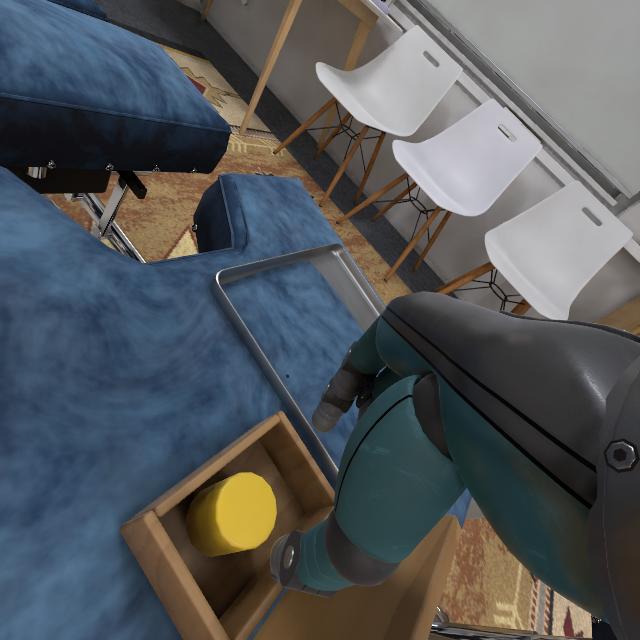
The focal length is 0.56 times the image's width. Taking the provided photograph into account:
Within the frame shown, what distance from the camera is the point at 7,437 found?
19.2 cm

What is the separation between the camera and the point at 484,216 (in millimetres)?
2036

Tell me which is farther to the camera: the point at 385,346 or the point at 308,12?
the point at 308,12

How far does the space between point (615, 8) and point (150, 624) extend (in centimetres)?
233.2

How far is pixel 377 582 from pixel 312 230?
1.456 feet

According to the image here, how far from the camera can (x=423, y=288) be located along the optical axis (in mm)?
2013

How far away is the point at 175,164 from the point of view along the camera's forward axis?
54.3 centimetres

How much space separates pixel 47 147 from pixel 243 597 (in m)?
0.47

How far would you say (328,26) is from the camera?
2196 millimetres

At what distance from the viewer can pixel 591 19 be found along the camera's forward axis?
5.100ft

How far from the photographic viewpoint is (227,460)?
0.724 feet

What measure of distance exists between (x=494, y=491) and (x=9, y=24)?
0.53 m

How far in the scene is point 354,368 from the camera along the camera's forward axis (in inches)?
6.91

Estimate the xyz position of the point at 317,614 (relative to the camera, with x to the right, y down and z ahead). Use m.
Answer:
(-0.001, 0.145, 0.182)

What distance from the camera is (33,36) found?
14.23 inches

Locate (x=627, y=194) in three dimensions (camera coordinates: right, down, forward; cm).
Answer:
(136.6, -55.8, 164.5)

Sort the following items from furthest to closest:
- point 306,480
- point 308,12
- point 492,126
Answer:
point 308,12
point 492,126
point 306,480

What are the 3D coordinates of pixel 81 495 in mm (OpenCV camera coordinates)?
(-129, 95, 200)

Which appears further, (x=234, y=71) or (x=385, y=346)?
(x=234, y=71)

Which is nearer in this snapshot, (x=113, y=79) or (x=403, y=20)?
(x=113, y=79)

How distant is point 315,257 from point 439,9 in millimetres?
2084

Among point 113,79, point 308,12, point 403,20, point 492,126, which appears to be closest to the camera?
point 113,79

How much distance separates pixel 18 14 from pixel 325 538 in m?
0.53
